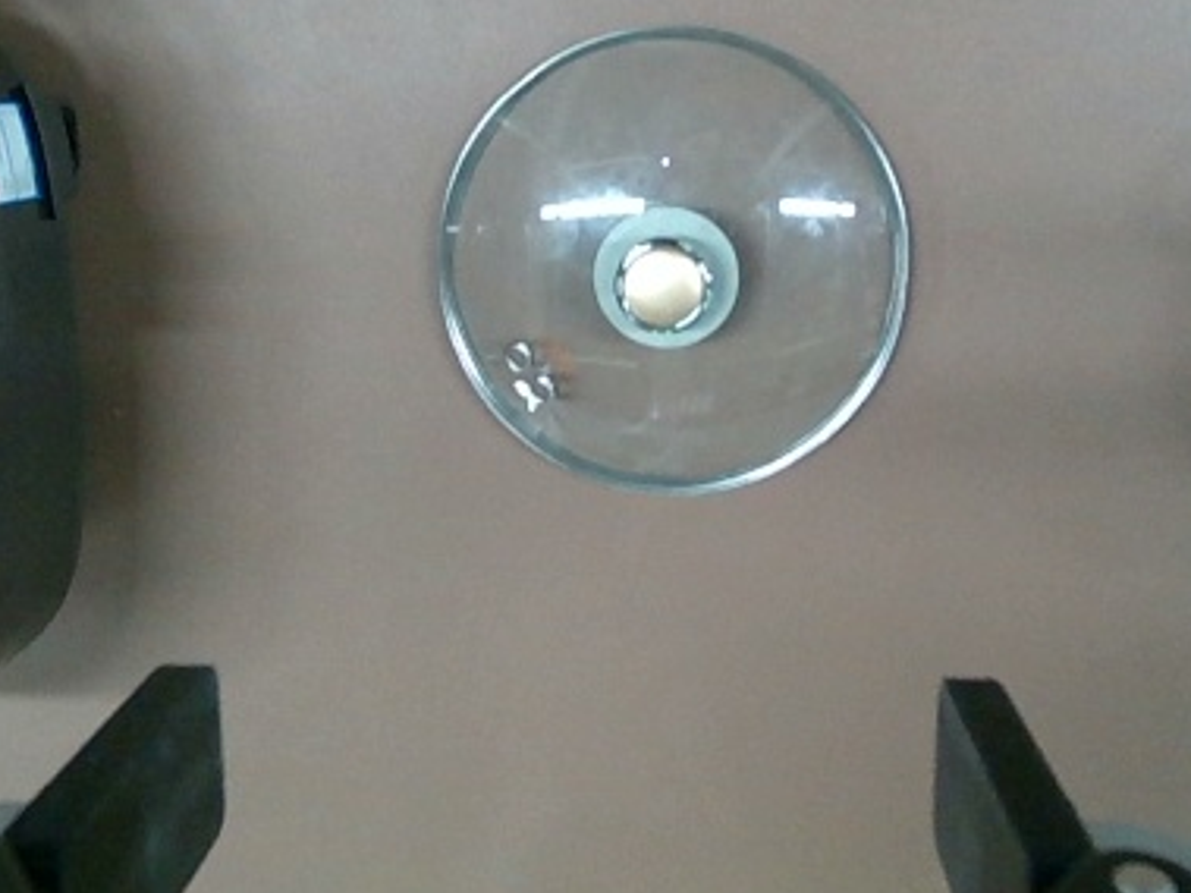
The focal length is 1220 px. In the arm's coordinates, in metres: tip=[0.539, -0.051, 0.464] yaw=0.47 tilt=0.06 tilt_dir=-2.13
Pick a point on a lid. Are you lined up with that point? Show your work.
Lid: pixel (677, 262)
Where the gripper would land: (682, 313)
Offset right in the picture ≈ -0.003 m
Offset up in the picture ≈ 0.024 m
Picture right, in the arm's axes = (cos(yaw), sin(yaw)) = (cos(0.47), sin(0.47)) = (0.892, 0.453)
Picture up, in the arm's axes = (-sin(yaw), cos(yaw)) = (-0.453, 0.892)
Move = offset right × picture right + offset up × picture up = -0.003 × (0.892, 0.453) + 0.024 × (-0.453, 0.892) = (-0.014, 0.020) m
Target = tip + move = (0.539, -0.051) + (-0.014, 0.020) = (0.525, -0.031) m
Distance to move = √((-0.014)² + 0.020²) = 0.024 m
Lined up (within 0.02 m)? 0.024 ≥ 0.02, so no
